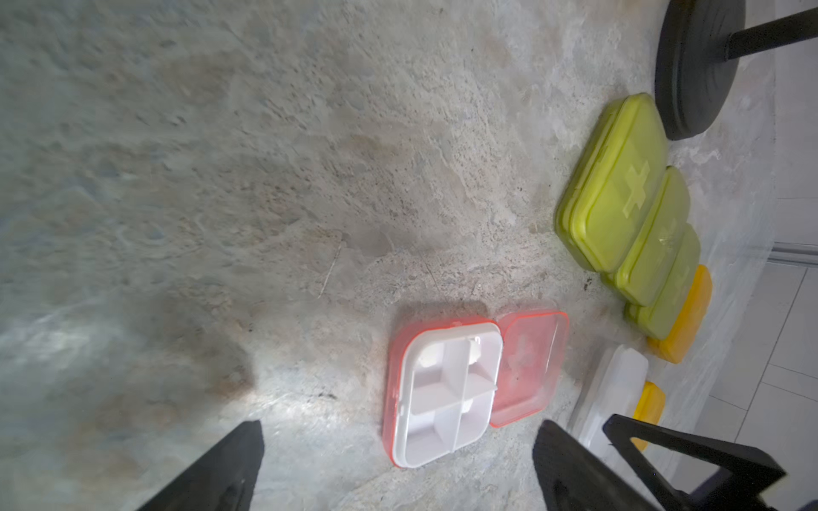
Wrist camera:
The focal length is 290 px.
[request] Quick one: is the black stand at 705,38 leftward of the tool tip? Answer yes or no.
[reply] no
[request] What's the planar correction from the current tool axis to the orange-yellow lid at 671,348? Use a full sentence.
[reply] To line the gripper up with the orange-yellow lid at 671,348 in its own frame, it should move 11.2 inches to the right and 4.5 inches down.
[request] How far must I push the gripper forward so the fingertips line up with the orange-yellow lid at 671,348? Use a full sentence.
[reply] The approach depth from the fingertips to the orange-yellow lid at 671,348 is about 6.5 inches.
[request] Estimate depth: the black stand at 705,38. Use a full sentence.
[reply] From where the picture was taken, the black stand at 705,38 is about 8.0 inches away.
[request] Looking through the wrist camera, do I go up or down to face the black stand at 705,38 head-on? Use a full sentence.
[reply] In the gripper's camera frame, the direction toward the black stand at 705,38 is up.
